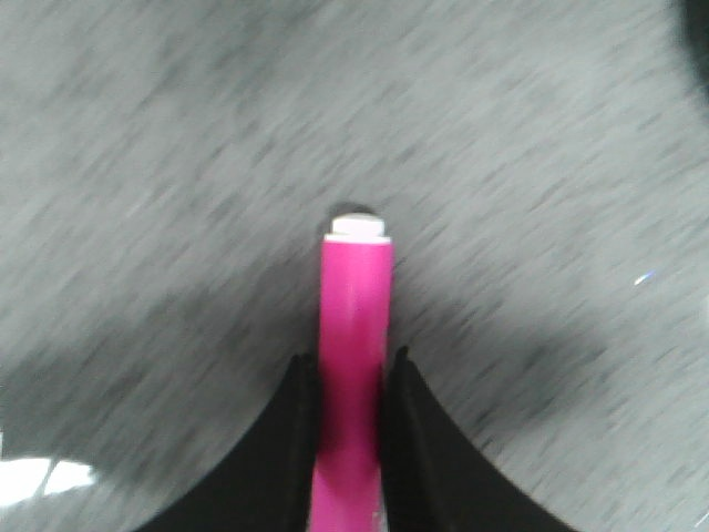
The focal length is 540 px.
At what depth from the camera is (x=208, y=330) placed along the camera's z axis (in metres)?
0.122

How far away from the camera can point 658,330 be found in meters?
0.148

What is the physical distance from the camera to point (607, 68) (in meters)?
0.140

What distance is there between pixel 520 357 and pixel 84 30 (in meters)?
0.124

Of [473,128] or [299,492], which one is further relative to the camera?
[473,128]

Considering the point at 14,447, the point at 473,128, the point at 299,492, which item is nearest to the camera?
the point at 299,492

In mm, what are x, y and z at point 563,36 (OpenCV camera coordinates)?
(52, -52, 138)

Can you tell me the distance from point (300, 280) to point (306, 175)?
0.080 ft

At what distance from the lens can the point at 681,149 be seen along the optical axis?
147 mm

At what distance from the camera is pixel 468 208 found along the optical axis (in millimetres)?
135

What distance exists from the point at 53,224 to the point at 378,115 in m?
0.074

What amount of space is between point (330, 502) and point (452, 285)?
0.186ft

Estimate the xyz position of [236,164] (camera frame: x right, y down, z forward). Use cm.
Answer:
(-2.6, -1.8, 12.2)

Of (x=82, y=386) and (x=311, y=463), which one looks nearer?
(x=311, y=463)

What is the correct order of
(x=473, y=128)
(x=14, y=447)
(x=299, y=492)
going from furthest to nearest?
1. (x=473, y=128)
2. (x=14, y=447)
3. (x=299, y=492)

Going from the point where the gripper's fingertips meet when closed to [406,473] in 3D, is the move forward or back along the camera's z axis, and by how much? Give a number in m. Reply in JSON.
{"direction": "back", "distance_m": 0.032}

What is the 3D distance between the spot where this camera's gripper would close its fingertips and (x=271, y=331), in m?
0.024

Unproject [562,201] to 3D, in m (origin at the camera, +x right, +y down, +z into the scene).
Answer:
(0.053, -0.011, 0.140)

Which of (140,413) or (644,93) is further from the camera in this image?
(644,93)

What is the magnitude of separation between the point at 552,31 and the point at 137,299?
0.384 feet

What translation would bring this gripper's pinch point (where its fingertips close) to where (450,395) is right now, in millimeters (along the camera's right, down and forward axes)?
(24, 4, 19)

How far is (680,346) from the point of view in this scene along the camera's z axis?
0.492ft

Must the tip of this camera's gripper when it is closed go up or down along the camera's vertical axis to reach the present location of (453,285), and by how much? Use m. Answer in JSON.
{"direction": "up", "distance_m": 0.023}

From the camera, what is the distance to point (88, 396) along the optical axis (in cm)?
11.6

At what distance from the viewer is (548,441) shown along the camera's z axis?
14.2 centimetres

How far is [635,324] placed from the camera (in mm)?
147

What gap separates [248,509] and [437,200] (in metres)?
0.087
